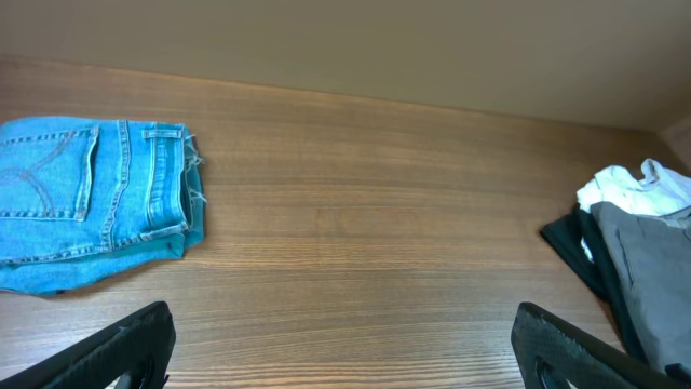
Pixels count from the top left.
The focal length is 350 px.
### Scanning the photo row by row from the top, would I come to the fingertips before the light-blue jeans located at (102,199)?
no

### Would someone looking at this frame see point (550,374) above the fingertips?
no

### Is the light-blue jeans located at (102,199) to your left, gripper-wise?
yes

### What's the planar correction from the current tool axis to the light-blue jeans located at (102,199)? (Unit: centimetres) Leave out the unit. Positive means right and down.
[-29.3, 11.5]

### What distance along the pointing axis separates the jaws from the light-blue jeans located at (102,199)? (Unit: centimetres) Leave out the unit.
30.1

